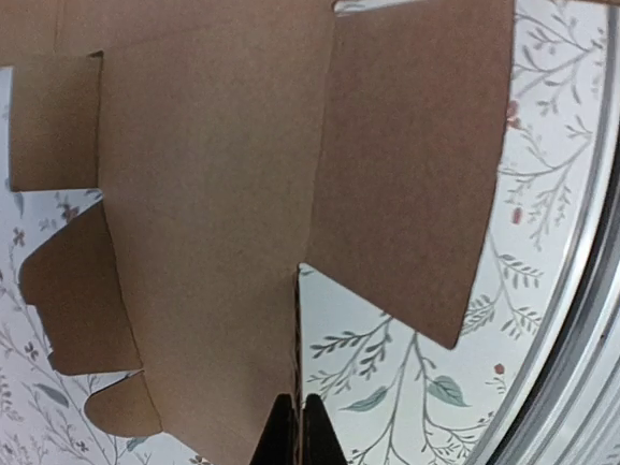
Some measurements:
How far does the camera sit from the point at x=538, y=115? I need it in centimetres. Number only. 15.1
How far does the camera sit from the point at x=541, y=90? I need it in centimetres. Number only. 14.8
How far does the camera sit from the point at x=345, y=324? I need it in centimetres. Number only. 17.8
How far does the camera sit from the point at x=574, y=336? I need it in centimetres. Number only. 18.0
How far does the camera sit from the point at x=570, y=289? I need it in centimetres. Number only. 17.0
How far does the camera sit from the point at x=164, y=166? I need it in centimetres. Number only. 15.5
Checking: how far is the point at x=570, y=289 from the point at x=345, y=324? I need it in centimetres. Number only. 13.0
